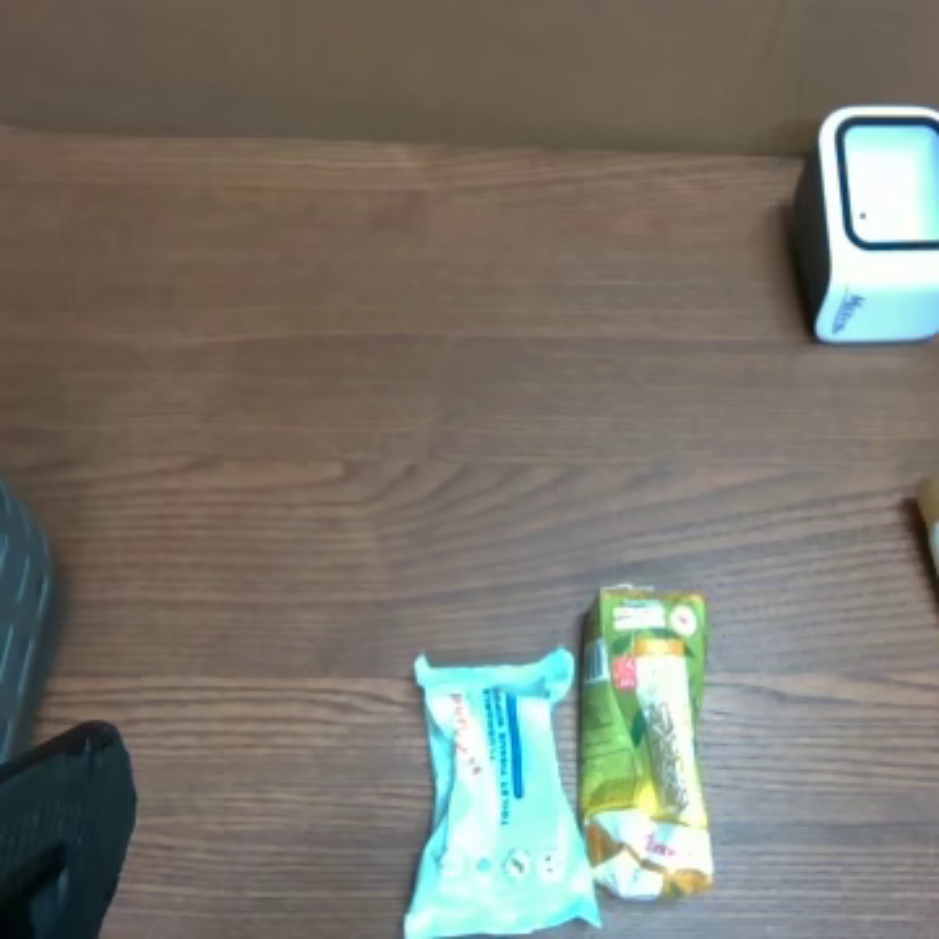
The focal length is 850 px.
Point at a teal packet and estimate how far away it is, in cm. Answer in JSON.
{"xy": [502, 885], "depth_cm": 36.6}
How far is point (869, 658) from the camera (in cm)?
44.8
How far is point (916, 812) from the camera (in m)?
0.42
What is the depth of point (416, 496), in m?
0.47
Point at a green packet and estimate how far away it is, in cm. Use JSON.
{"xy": [648, 624], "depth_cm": 39.9}
